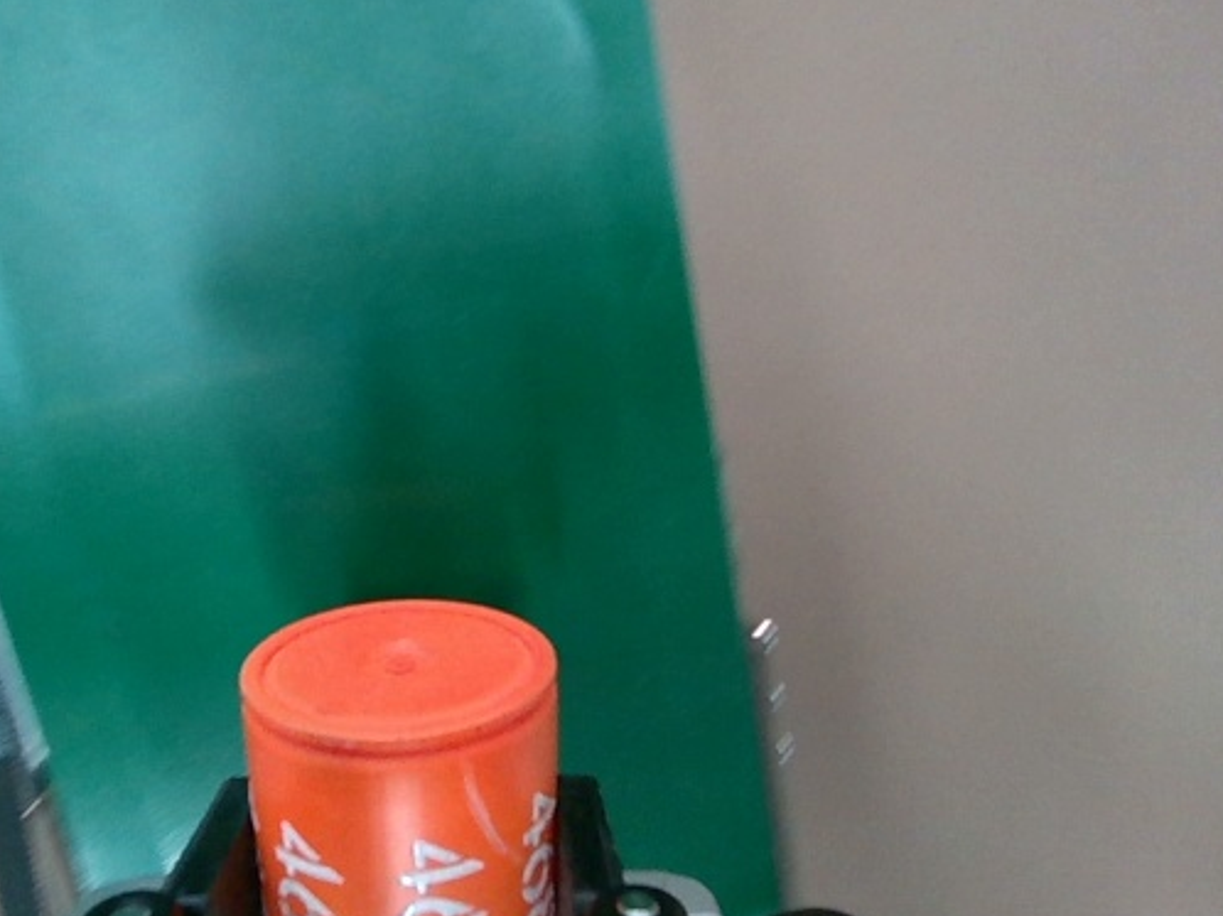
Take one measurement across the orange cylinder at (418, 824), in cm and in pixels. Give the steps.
Actual size ~ 4.4 cm
Opposite edges: (257, 834), (558, 816)
Size in pixels = sqrt((558 - 257)**2 + (834 - 816)**2) = 302 px
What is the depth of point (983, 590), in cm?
29.1
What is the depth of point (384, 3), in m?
0.173
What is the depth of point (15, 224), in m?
0.173
